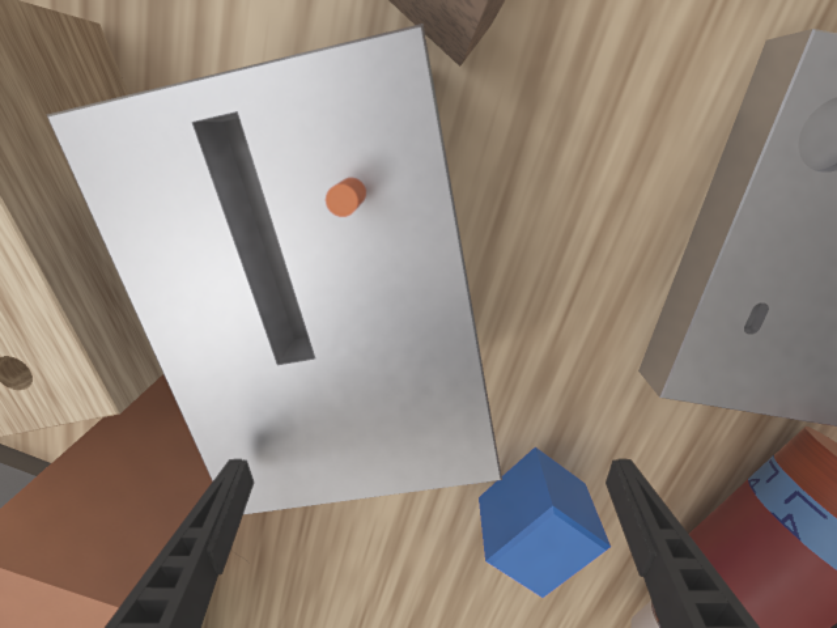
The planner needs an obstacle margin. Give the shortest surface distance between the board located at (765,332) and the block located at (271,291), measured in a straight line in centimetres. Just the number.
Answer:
5.9
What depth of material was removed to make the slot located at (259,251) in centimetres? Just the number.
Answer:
1.3
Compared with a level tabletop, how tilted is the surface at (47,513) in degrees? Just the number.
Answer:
90
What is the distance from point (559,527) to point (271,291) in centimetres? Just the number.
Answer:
12.4
